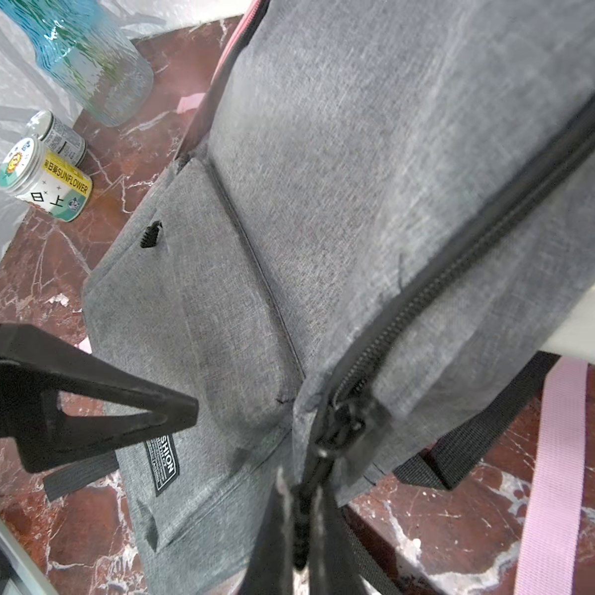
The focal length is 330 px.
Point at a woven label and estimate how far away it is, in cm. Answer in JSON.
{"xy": [162, 455], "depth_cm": 21.6}
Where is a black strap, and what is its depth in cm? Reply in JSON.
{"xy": [437, 472], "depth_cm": 22.4}
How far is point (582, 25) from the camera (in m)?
0.071
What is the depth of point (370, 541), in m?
0.231
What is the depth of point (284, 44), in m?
0.201
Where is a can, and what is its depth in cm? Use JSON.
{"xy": [37, 176], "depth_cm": 46.0}
